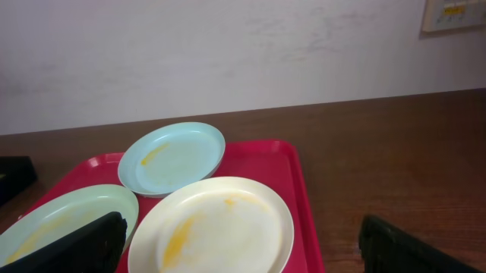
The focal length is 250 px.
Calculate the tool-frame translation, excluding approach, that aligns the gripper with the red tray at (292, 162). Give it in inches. right: 3.2, then down: 5.3
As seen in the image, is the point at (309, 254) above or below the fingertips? below
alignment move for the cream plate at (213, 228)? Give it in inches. left: 1.4, then down: 6.4
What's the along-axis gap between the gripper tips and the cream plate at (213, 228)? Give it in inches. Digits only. 6.3
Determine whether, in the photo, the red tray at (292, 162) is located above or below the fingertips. above
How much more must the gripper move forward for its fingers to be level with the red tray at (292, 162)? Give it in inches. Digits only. 10.7
